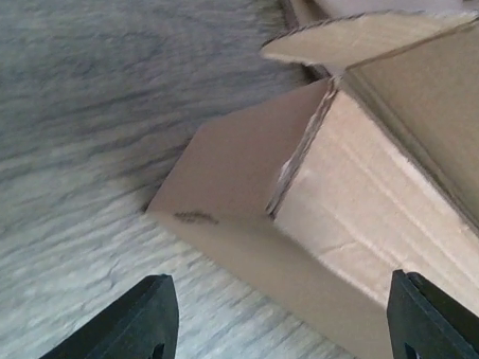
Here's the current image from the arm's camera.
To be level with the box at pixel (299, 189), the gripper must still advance 2.8cm.
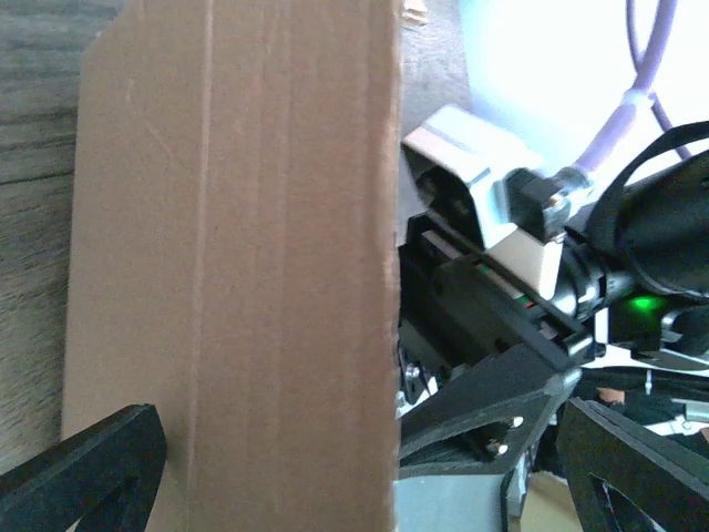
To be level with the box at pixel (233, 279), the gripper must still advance 1.0cm.
